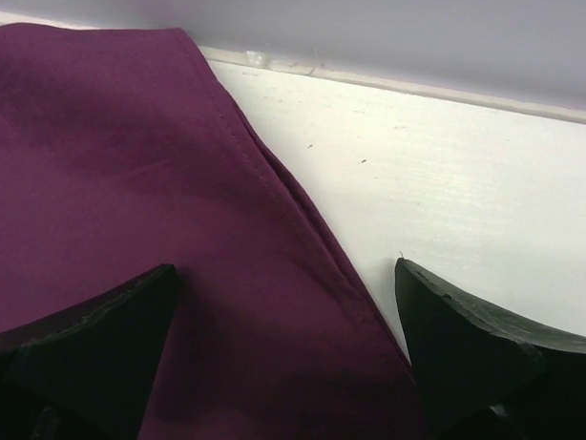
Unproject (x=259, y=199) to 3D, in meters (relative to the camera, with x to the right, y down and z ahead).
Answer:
(-0.013, -0.008, 0.148)

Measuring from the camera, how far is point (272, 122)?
16.5cm

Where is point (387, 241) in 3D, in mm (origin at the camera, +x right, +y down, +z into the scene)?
(38, 9, 151)

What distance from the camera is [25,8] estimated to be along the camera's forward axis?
0.586 ft

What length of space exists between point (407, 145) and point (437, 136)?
1.4 centimetres

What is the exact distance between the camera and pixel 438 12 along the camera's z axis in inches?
5.30

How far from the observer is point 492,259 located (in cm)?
14.8

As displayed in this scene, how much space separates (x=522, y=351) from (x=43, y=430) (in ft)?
0.297

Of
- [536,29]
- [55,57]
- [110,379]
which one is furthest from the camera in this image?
[55,57]

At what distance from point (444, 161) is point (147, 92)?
4.98 inches

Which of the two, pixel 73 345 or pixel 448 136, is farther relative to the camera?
pixel 448 136

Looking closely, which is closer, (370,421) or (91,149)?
(370,421)

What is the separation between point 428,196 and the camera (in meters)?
0.155

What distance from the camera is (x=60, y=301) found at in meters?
0.146

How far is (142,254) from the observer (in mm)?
152

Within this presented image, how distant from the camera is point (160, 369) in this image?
0.449 ft

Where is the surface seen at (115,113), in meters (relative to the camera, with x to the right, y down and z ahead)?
(-0.072, -0.044, 0.154)

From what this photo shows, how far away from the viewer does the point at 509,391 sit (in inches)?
2.69

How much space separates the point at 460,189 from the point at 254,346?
104 mm

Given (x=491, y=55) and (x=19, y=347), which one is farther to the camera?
(x=491, y=55)

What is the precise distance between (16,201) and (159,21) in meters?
0.100

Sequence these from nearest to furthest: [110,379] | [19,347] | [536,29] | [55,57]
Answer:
[19,347] → [110,379] → [536,29] → [55,57]

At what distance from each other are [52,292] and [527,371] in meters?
0.158
